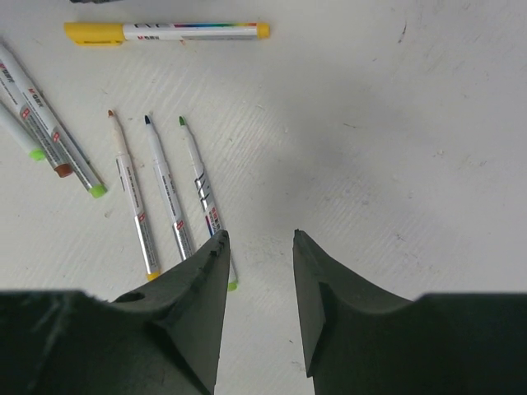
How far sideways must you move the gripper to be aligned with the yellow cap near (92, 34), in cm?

left 11.8

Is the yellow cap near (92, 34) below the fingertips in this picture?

no

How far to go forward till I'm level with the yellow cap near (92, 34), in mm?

146

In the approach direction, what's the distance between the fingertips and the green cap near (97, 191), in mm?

76

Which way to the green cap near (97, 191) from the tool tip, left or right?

left

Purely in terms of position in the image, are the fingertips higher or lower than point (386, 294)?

higher

